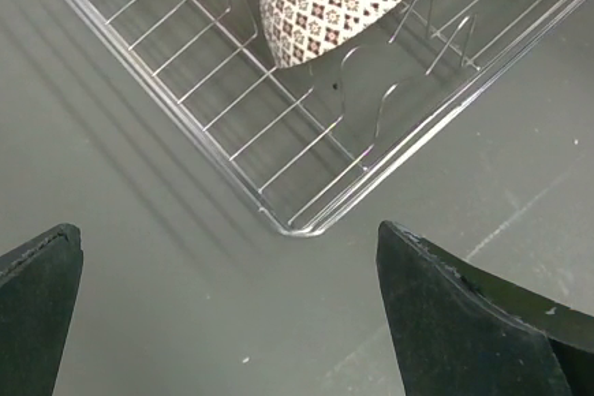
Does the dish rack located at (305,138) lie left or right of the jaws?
right
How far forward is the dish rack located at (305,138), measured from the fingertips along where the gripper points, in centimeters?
19.2
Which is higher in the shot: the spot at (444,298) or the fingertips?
the fingertips
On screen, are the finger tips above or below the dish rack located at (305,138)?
below
